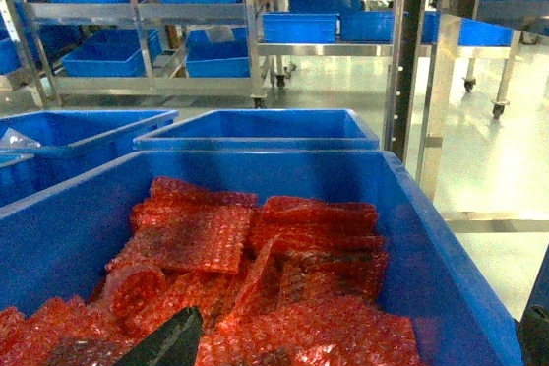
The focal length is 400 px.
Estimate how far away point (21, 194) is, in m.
0.509
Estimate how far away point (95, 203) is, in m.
0.422
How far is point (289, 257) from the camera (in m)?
0.433
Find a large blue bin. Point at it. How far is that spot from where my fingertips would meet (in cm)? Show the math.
Where the fingertips would meet: pixel (356, 318), depth ≈ 10.1 cm
Large blue bin: pixel (270, 129), depth ≈ 97.6 cm
Forward = object depth - fingertip depth = 97.6 - 10.1 = 87.5 cm
Right of the fingertips ≈ -13.5 cm
Down from the fingertips ≈ -27.1 cm
Straight-line distance = √(forward² + right² + down²) = √(87.5² + (-13.5)² + (-27.1)²) = 92.6 cm
